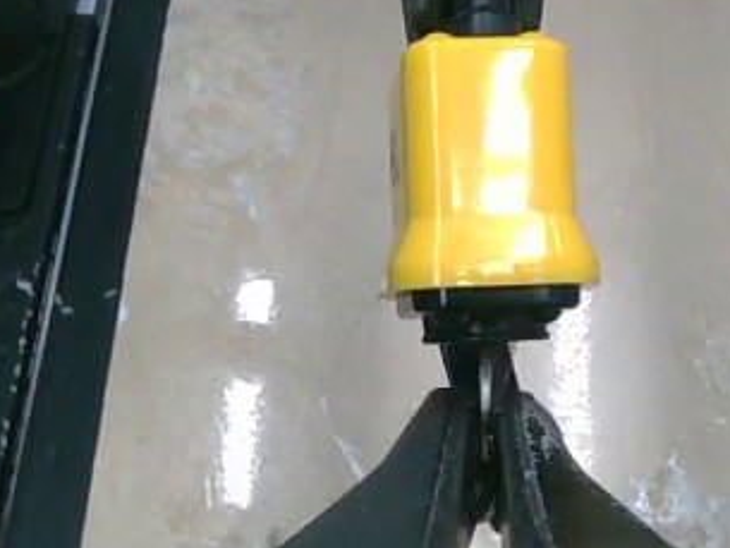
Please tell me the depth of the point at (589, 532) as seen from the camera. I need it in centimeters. 8.5 cm
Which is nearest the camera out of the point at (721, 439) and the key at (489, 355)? the key at (489, 355)
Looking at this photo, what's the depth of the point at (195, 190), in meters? 0.509 m
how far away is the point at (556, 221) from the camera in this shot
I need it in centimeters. 11.9 cm
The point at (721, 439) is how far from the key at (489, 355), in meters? 0.336 m
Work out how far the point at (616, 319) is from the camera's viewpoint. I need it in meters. 0.456 m
